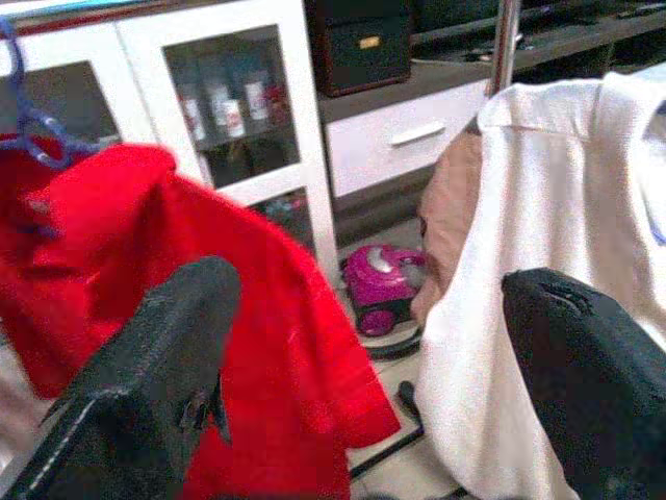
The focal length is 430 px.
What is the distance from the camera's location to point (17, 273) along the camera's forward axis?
323mm

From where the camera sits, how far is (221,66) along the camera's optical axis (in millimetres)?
859

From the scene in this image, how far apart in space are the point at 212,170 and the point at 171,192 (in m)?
0.76

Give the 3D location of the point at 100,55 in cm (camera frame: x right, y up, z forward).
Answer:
(-41.7, 34.3, 73.7)

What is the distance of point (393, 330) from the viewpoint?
1.20 meters

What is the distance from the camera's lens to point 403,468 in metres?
0.89

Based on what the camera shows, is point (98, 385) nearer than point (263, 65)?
Yes

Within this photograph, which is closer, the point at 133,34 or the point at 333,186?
the point at 133,34

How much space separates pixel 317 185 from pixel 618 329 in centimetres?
106.9

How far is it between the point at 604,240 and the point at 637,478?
0.28 metres

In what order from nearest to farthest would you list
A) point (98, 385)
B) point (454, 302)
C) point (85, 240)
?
point (98, 385) → point (85, 240) → point (454, 302)

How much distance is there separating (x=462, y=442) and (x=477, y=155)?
0.937 feet

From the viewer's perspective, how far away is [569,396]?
73 mm

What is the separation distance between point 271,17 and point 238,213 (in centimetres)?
73.0

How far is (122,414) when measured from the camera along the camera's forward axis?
0.06 metres

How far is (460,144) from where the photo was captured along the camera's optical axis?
37.9cm

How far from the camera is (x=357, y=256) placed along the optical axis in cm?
122.9

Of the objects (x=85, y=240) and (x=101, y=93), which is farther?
(x=101, y=93)

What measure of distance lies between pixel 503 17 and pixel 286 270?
39.8 centimetres

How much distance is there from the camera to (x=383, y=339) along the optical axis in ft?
3.87

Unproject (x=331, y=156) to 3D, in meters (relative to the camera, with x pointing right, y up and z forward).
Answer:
(-0.016, 0.243, 1.101)

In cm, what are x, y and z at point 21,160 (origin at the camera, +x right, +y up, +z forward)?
(-22.0, 6.2, 29.2)

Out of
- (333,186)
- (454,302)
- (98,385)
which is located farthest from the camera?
(333,186)
